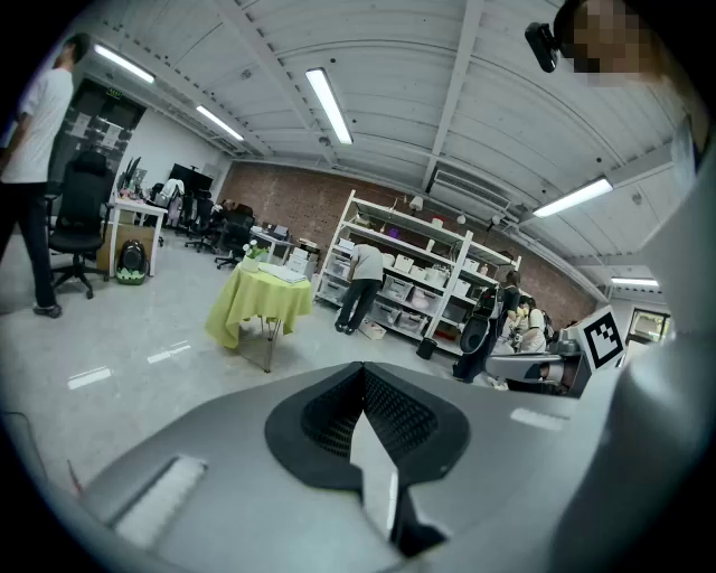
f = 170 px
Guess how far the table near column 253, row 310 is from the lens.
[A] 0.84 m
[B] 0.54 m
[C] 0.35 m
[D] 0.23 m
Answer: [A]
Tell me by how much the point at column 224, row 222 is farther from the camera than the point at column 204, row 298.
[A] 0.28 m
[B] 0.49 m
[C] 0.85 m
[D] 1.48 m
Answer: [D]
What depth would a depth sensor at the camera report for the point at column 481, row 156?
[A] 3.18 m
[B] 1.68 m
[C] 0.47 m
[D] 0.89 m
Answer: [B]
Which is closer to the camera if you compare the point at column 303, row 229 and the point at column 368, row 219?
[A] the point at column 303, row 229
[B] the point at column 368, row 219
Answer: [B]
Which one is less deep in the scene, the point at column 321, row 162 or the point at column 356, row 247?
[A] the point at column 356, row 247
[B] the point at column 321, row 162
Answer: [A]
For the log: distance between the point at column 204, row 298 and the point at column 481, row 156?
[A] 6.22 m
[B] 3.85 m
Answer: [B]
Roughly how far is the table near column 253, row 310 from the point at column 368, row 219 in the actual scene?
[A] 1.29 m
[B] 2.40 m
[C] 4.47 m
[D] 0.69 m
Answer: [B]
